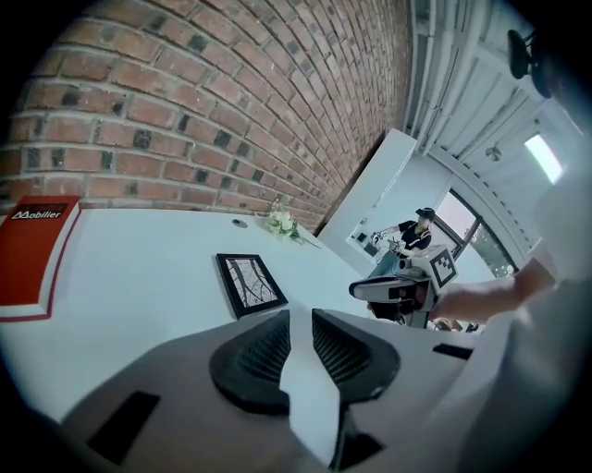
How far does the spot at pixel (300, 317) lie from the point of view of this shot (cm)? Leave out the unit. 28.5
Depth check: which is nearer the camera, the spot at pixel (257, 337) or the spot at pixel (413, 139)? spot at pixel (257, 337)
Can you tell if the spot at pixel (380, 226) is more than 290 cm away from the camera? no
distance camera the spot at pixel (353, 169)
(Unit: cm) Leave out the unit. 110.7
Which sits further from the lens, the spot at pixel (315, 224) or the spot at pixel (186, 158)? spot at pixel (315, 224)
Roughly how far is the spot at pixel (186, 158) from the spot at pixel (380, 226) in the actual scene (cm)? Leave out the unit. 244.6
